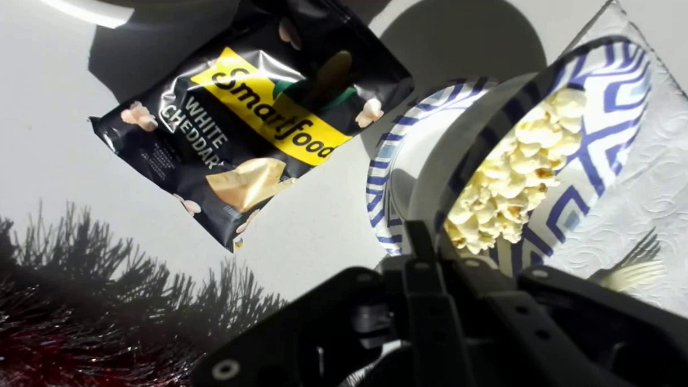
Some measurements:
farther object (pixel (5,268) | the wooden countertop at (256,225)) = not found
lens-to-black snack bag at (258,118) distance = 0.239 m
sensor-to-pixel (290,32) distance = 0.230 m
pixel (343,107) / pixel (267,140) distance = 0.048 m
paper bowl (x, y) = (601,129)
